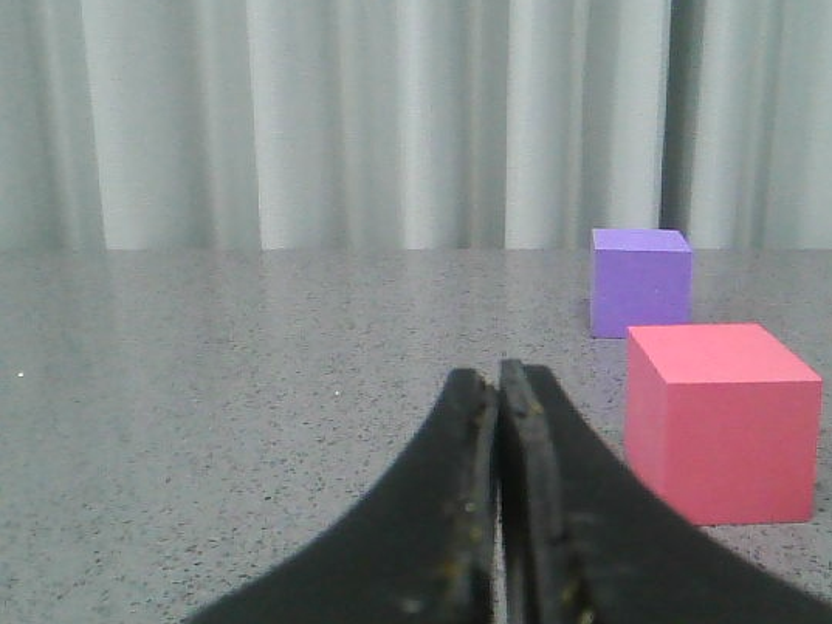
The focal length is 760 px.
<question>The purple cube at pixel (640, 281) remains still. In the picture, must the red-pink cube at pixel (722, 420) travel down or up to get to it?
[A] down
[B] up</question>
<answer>[B]</answer>
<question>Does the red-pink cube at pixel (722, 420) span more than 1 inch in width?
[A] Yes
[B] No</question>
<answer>[A]</answer>
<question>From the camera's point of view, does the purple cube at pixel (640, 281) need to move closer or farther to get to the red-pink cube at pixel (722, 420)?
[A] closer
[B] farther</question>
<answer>[A]</answer>
